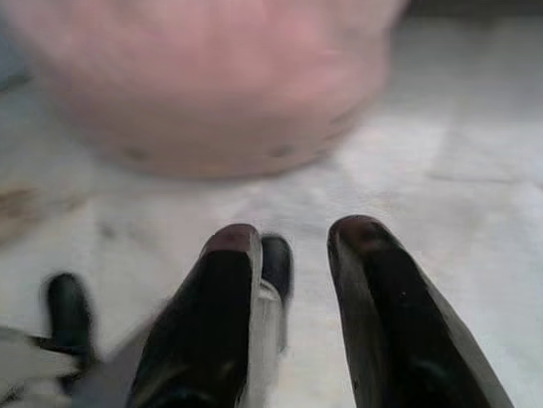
* **line length the pillow near 203,65 to the point at 216,210:** 30 cm.
* **the pillow near 203,65 z-depth:** 39 cm.
* **depth order the point at 51,140 vs the point at 515,272 - farther:** The point at 51,140.
